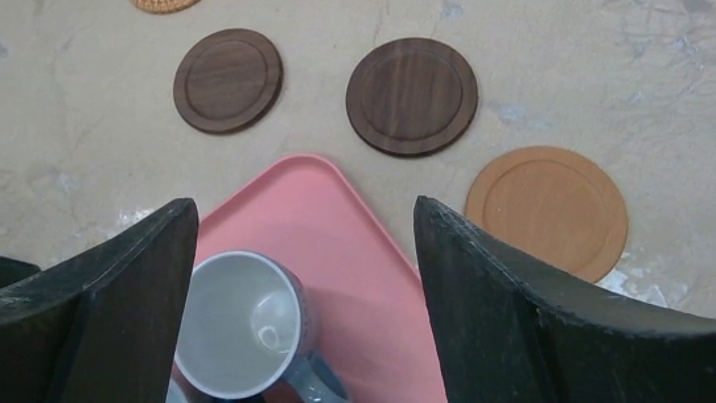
Input: Is the orange coaster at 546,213 to the gripper's left or to its right?
Output: right
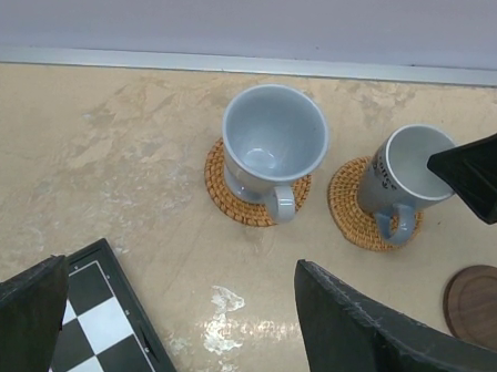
Input: Is the dark brown coaster at 492,311 to the gripper's left or to its right?
Output: right
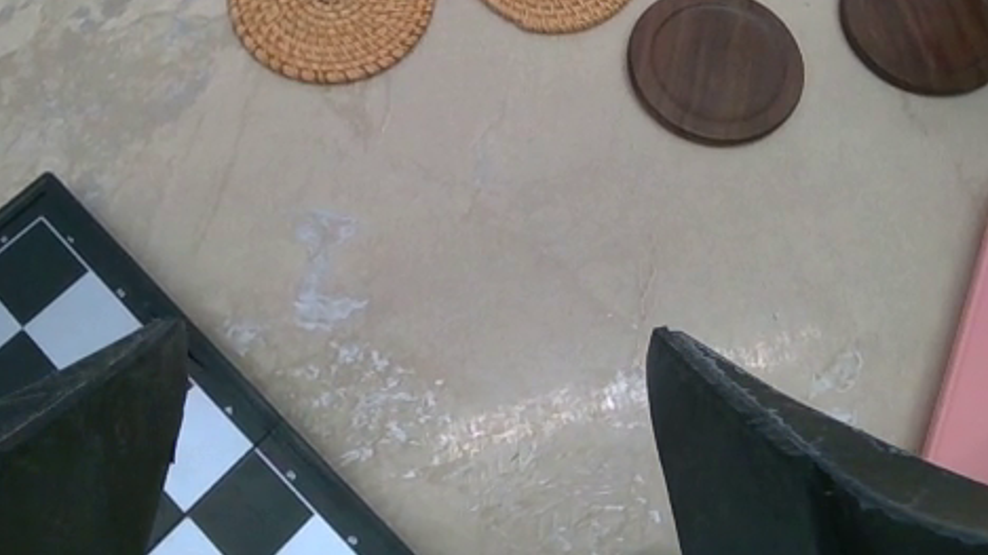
Input: Is the dark brown coasters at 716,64 to the gripper's left or to its right?
Output: right
